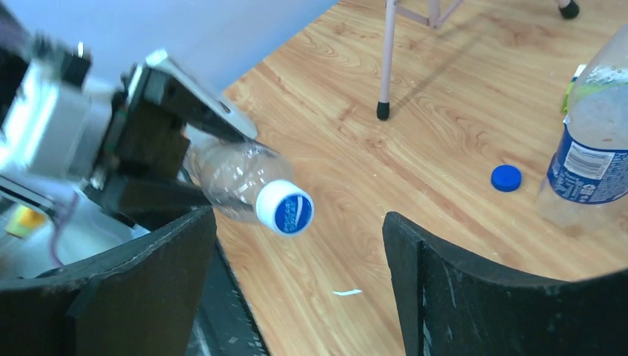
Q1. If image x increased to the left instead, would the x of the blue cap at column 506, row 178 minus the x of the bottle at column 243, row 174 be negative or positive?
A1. negative

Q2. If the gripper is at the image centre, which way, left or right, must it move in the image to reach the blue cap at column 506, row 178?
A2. right

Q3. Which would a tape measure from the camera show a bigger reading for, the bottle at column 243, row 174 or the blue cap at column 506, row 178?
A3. the blue cap

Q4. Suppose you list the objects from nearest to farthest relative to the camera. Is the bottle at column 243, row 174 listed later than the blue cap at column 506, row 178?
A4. no

